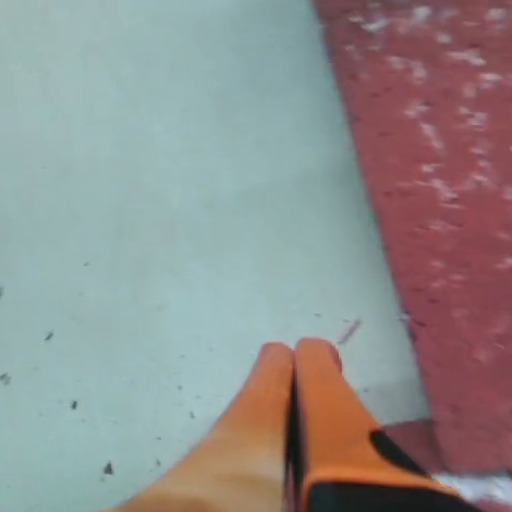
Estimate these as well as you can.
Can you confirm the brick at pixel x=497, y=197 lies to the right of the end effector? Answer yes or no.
Yes.
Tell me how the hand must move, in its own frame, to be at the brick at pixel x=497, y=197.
Right 55 millimetres / up 31 millimetres / forward 40 millimetres.
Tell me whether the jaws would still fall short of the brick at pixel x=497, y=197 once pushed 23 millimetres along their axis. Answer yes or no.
Yes.
